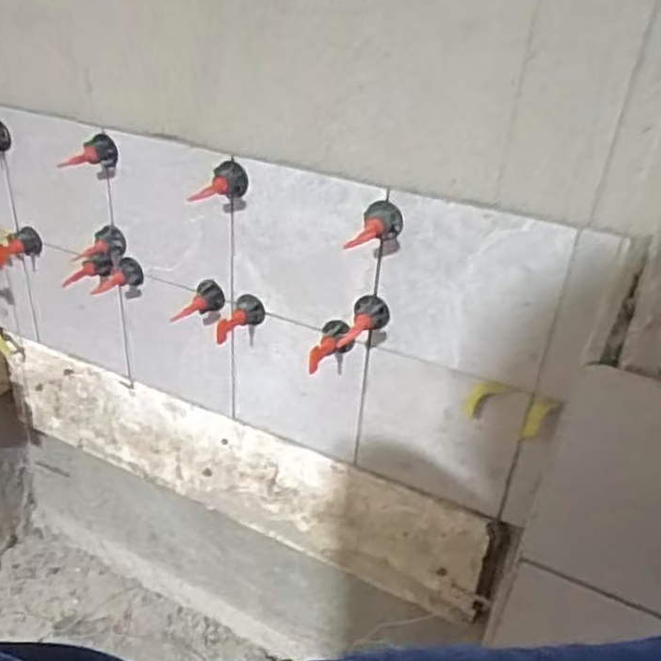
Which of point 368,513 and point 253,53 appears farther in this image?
point 368,513

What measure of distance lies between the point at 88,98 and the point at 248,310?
28.2 centimetres

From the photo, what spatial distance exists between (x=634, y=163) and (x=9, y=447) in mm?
893

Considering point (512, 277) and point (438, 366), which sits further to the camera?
point (438, 366)

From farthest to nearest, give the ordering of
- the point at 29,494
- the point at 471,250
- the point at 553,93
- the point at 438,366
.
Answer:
the point at 29,494 > the point at 438,366 > the point at 471,250 > the point at 553,93

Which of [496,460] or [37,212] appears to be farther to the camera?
[37,212]

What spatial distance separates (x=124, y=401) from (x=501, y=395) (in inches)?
18.60

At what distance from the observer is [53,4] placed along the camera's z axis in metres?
0.678

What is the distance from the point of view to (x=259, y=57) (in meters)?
0.642

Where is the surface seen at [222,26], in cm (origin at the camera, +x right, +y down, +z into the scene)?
(-9.7, -26.5, 65.8)

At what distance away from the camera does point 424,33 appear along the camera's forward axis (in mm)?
562

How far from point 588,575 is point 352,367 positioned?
0.312 metres

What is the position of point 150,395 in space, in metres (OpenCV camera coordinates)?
(-0.217, 0.078, 0.857)

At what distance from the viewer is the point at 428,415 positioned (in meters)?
0.694

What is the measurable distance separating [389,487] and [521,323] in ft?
0.782

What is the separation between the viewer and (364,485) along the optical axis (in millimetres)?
765

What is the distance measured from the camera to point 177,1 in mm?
666

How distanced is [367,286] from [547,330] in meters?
0.157

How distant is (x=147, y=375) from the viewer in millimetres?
837

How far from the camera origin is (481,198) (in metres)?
0.595

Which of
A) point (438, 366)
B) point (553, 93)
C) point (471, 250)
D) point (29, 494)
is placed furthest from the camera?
point (29, 494)

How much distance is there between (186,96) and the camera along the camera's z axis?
2.314 feet

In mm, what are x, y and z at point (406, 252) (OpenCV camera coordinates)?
(62, -64, 626)
